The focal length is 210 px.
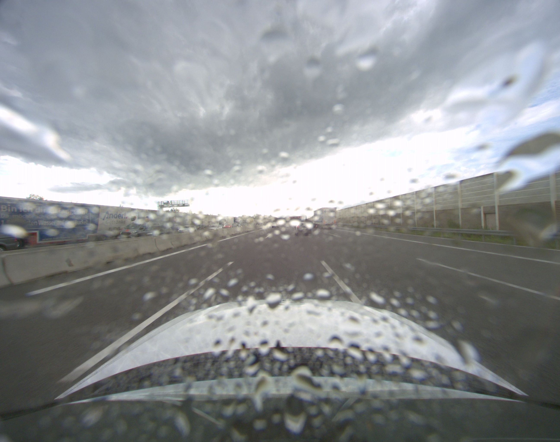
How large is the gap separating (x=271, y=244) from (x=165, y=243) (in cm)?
639

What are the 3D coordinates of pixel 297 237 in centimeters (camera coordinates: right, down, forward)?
(132, 172, 2090)

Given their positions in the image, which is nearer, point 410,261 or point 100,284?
point 100,284

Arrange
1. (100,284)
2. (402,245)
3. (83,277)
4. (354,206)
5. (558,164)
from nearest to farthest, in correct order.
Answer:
(100,284)
(83,277)
(402,245)
(558,164)
(354,206)

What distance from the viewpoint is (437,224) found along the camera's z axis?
88.2 feet

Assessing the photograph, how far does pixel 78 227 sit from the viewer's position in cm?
2076

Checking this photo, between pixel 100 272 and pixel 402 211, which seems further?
pixel 402 211

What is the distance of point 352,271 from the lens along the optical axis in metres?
6.21

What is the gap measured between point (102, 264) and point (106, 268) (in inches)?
30.3

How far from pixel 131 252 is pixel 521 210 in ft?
90.5

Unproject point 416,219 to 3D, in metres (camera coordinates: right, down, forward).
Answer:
(19.77, -0.05, 31.25)

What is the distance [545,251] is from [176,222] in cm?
5115

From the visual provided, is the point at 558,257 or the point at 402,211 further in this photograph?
the point at 402,211

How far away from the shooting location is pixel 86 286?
5.23 metres

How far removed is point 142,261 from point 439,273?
10.7 meters

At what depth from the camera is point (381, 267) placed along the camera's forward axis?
21.6 ft

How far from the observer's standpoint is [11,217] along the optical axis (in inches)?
615

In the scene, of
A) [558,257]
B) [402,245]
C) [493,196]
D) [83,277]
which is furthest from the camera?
[493,196]

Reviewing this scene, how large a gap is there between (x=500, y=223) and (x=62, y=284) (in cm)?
2864

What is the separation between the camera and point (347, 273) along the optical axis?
19.8 feet

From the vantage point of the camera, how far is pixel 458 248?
419 inches

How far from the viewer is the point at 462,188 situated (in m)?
23.0

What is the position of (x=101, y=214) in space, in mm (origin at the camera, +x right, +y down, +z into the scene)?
(-20213, -573, 23158)
